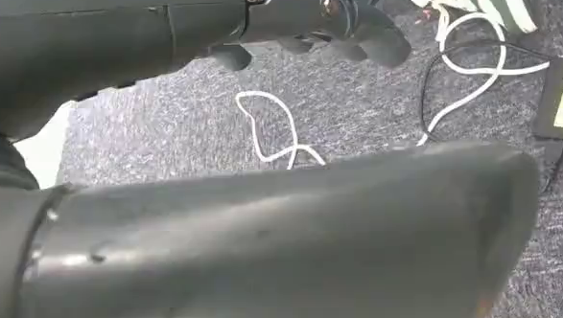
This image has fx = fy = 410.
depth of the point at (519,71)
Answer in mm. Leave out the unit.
537
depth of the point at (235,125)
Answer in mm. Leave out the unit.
935
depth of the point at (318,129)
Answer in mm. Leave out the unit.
770
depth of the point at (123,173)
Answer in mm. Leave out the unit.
1232
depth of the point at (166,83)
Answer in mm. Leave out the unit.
1184
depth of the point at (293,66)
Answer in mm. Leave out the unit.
851
